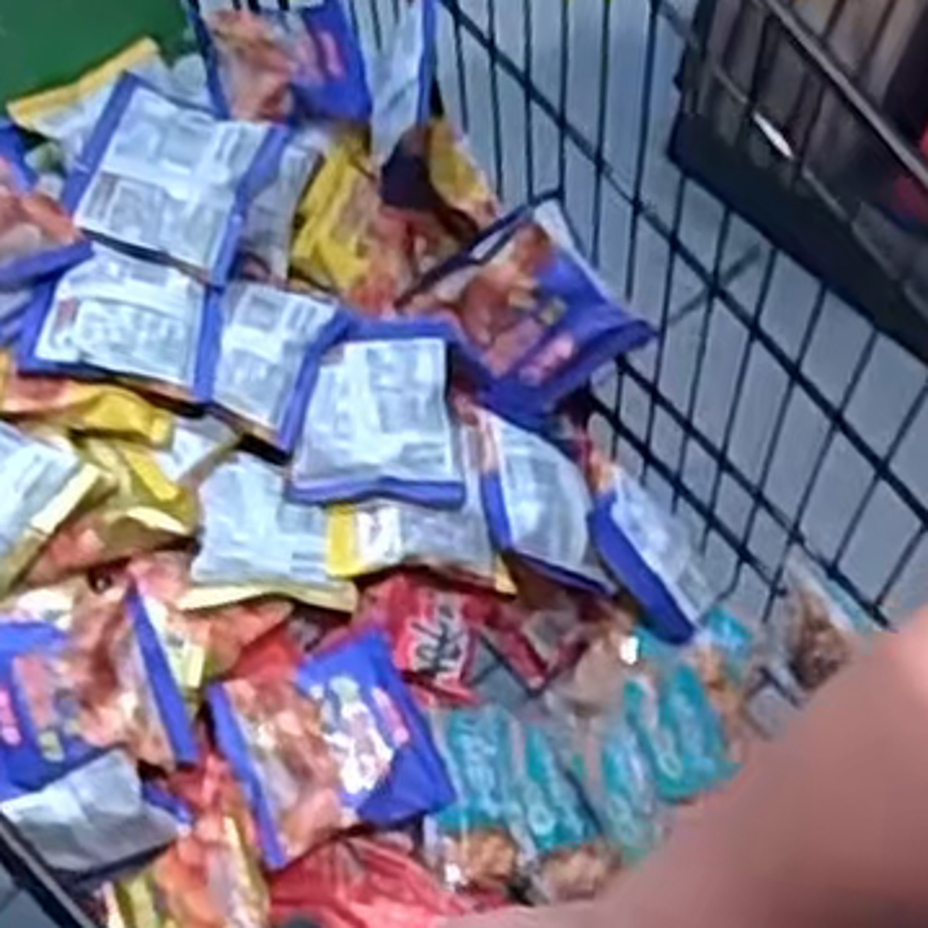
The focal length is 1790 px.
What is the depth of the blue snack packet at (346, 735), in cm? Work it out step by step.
Edge pixels: (236, 783), (422, 710)
True span ≈ 8.9 cm
Span in the image = √((422 − 236)² + (783 − 710)²) = 200 px
Depth = focal length × true span / span in the image = 1790 × 8.9 / 200 = 79.7 cm
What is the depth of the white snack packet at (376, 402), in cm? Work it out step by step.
Edge pixels: (376, 321), (376, 499)
True span ≈ 8.4 cm
Span in the image = 499 − 321 = 178 px
Depth = focal length × true span / span in the image = 1790 × 8.4 / 178 = 84.5 cm
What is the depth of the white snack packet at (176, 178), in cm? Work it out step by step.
Edge pixels: (82, 149), (252, 212)
True span ≈ 8.6 cm
Span in the image = √((252 − 82)² + (212 − 149)²) = 181 px
Depth = focal length × true span / span in the image = 1790 × 8.6 / 181 = 85.0 cm
